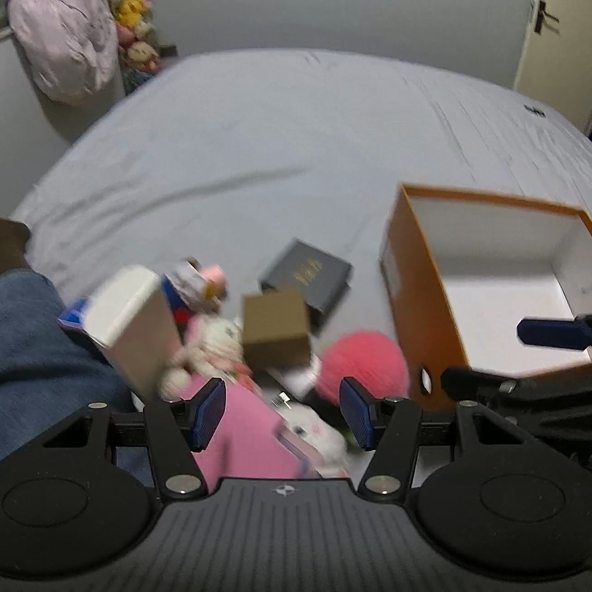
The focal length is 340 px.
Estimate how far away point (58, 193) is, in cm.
53.2
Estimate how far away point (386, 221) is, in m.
0.453
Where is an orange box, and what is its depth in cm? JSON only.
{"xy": [470, 264], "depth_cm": 39.9}
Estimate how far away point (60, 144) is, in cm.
129.2
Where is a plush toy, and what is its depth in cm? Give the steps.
Location: (367, 356)
Edges: (319, 371), (405, 360)
Apparent span = √((405 - 319)² + (371 - 360)²) = 87 px
Physical span ≈ 7.4 cm
Distance from the camera = focal length × physical span / apparent span = 340 × 7.4 / 87 = 28.9 cm
